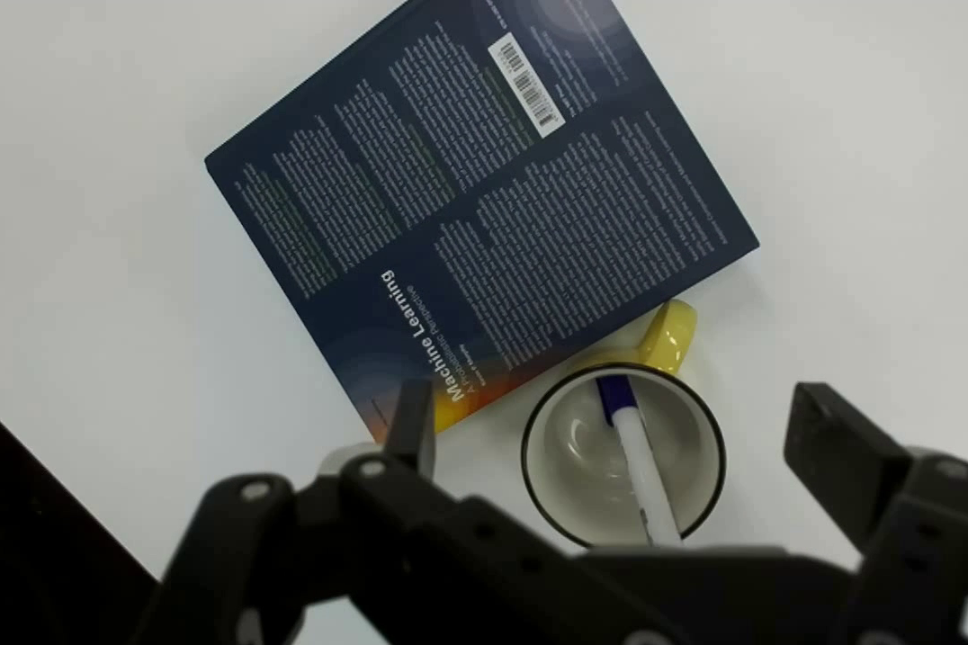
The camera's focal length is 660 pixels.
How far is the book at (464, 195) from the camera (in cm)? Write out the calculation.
Actual span: about 23.5 cm
Edges: (290, 302), (658, 78)
Span in pixels = sqrt((658 - 290)^2 + (302 - 78)^2) = 431 px
Depth = focal length * actual span / span in pixels = 660 * 23.5 / 431 = 36.0 cm
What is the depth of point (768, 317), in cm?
37.8
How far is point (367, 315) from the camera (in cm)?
37.8
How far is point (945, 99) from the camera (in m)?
0.345
